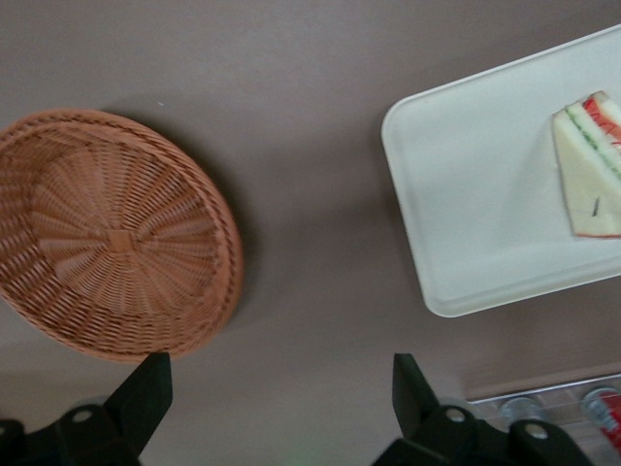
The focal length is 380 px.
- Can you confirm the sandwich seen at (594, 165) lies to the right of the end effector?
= Yes.
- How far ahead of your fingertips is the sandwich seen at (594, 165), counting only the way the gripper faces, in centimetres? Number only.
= 20.6
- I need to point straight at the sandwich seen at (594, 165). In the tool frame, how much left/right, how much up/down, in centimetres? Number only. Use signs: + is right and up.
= (27.9, 8.8)
